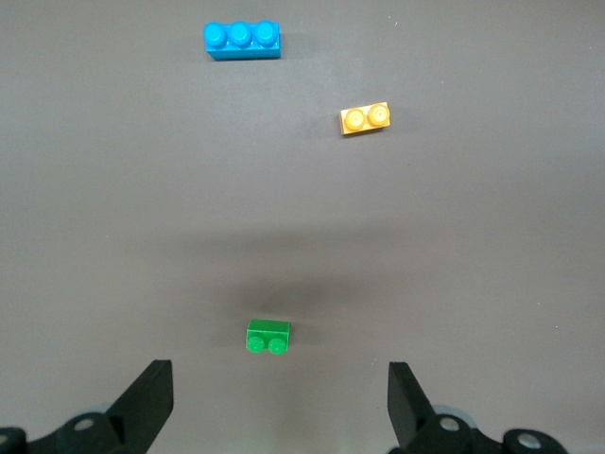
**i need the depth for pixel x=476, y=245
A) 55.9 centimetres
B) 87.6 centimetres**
A)

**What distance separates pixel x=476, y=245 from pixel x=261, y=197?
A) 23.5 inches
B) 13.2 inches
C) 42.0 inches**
B)

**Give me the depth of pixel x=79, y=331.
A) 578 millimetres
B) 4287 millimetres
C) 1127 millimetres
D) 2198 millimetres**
A)

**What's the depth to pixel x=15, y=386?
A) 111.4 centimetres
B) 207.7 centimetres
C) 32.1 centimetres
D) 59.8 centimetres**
D)

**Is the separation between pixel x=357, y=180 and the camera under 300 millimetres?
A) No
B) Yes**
A)

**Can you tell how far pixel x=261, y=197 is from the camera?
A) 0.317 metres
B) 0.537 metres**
B)

